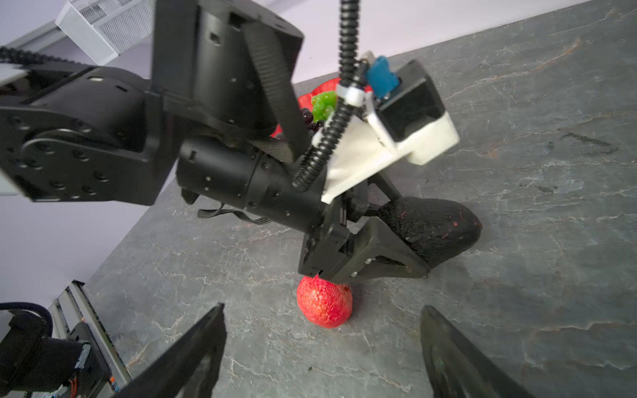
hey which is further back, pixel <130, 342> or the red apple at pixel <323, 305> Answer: pixel <130, 342>
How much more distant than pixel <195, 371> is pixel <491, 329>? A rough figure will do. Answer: 99 millimeters
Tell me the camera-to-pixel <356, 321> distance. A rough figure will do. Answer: 226 millimeters
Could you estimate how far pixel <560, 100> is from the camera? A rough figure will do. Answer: 266 millimeters
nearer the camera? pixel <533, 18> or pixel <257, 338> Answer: pixel <257, 338>
